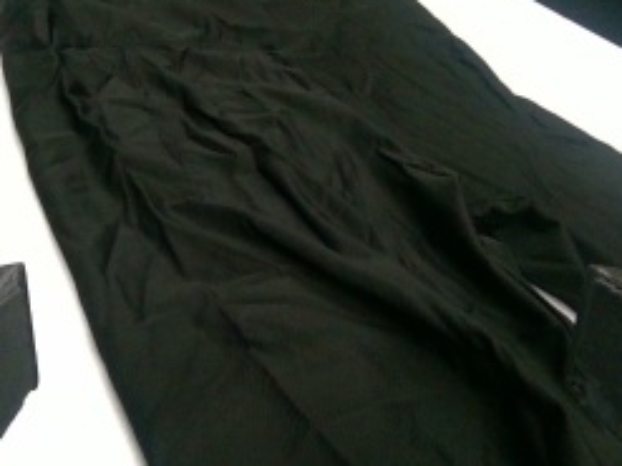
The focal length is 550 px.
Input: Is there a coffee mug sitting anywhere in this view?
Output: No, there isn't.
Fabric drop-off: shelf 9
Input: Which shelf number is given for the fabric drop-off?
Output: Shelf 9
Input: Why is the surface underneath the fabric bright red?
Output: The surface under the fabric is actually white, not red.
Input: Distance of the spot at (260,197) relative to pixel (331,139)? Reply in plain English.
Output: approx 71 mm
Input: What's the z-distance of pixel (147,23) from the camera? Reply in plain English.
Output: About 347 mm.
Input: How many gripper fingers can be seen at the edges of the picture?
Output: Two
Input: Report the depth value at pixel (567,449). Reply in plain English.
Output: Close to 188 mm.
